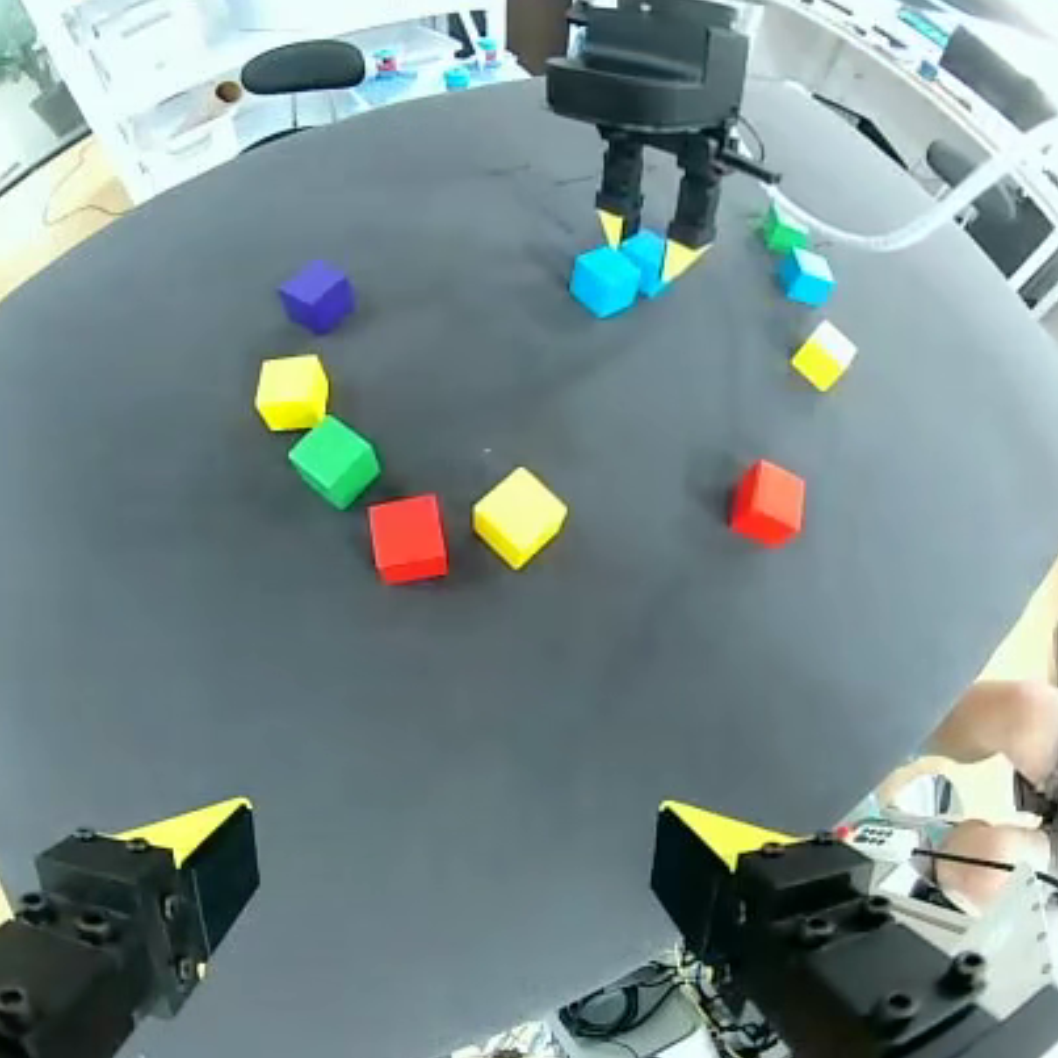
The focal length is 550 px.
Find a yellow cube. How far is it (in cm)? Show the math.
Pixel: (518, 515)
Edge pixels: (492, 489), (544, 541)
Size in pixels = sqrt((544 - 492)^2 + (541 - 489)^2) = 74 px
Actual size: about 3.3 cm
Depth = focal length * actual size / size in pixels = 550 * 3.3 / 74 = 24.5 cm
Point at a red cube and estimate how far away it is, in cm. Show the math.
Pixel: (408, 536)
Edge pixels: (375, 546), (442, 534)
Size in pixels = sqrt((442 - 375)^2 + (546 - 534)^2) = 68 px
Actual size: about 3.0 cm
Depth = focal length * actual size / size in pixels = 550 * 3.0 / 68 = 24.3 cm
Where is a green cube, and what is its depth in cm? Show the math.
Pixel: (332, 458)
Edge pixels: (312, 485), (360, 437)
Size in pixels = sqrt((360 - 312)^2 + (485 - 437)^2) = 68 px
Actual size: about 3.2 cm
Depth = focal length * actual size / size in pixels = 550 * 3.2 / 68 = 25.9 cm
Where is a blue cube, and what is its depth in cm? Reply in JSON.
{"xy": [605, 279], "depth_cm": 27.3}
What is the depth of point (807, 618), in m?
0.255
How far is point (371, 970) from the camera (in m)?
0.226
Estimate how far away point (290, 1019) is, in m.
0.219
